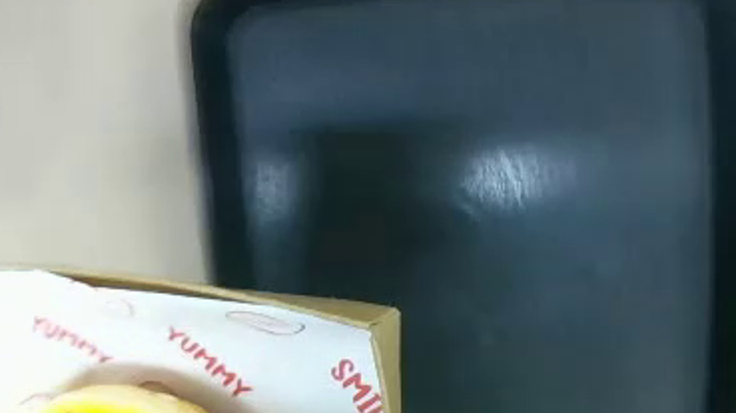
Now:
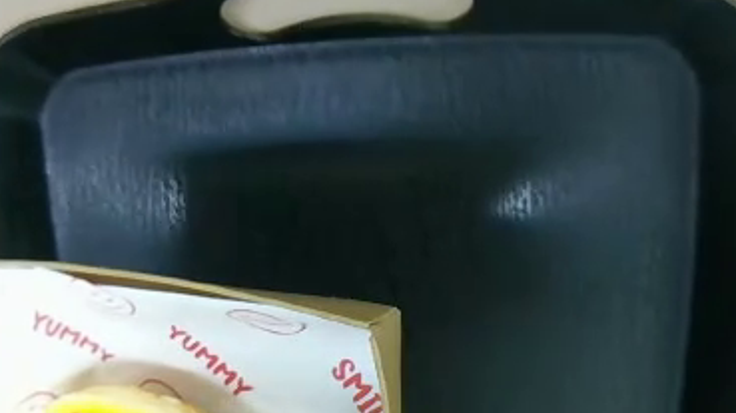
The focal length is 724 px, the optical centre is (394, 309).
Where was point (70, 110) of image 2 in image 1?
[260, 41]
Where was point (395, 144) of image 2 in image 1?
[508, 62]
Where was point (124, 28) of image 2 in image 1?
out of view
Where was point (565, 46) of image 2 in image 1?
out of view
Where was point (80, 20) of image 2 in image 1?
out of view
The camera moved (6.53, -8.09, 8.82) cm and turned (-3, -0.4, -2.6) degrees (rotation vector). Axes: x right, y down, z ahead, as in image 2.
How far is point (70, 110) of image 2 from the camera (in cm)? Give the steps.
Same point in image 1: (260, 41)
Lens distortion: too large to triangulate
Estimated depth ≈ 25.3 cm
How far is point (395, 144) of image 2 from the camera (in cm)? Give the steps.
Same point in image 1: (508, 62)
Lens distortion: too large to triangulate
Estimated depth ≈ 25.1 cm
